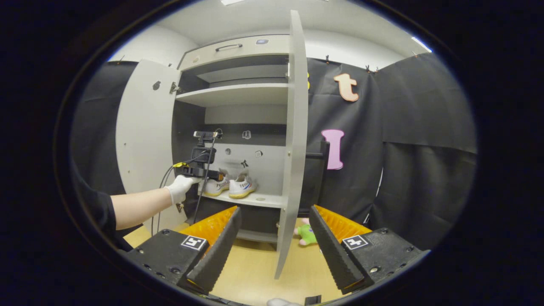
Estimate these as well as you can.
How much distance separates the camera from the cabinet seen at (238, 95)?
Approximately 19.9 inches.
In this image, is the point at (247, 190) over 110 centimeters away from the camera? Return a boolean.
False
